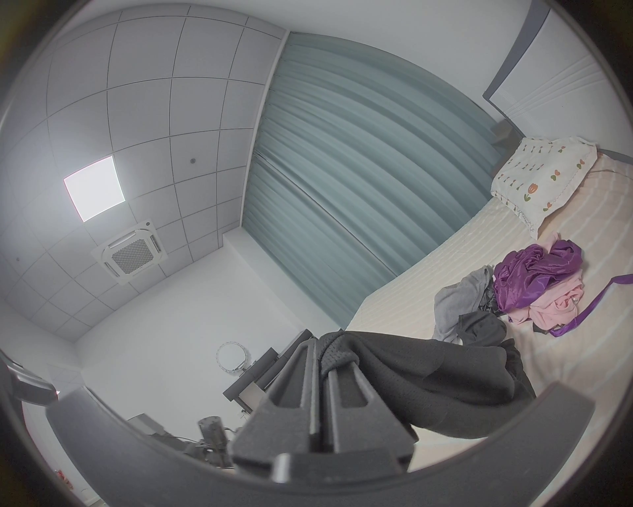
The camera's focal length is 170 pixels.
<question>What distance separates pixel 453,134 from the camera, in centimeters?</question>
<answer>91.6 centimeters.</answer>
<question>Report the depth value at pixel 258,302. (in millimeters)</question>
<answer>3000 millimeters.</answer>
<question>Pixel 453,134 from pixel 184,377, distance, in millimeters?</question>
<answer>4277 millimeters.</answer>
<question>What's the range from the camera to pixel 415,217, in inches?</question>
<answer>55.8 inches.</answer>
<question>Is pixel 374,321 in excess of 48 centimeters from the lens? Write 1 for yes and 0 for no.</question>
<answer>1</answer>
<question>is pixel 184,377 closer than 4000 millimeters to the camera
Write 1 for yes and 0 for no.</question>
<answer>1</answer>
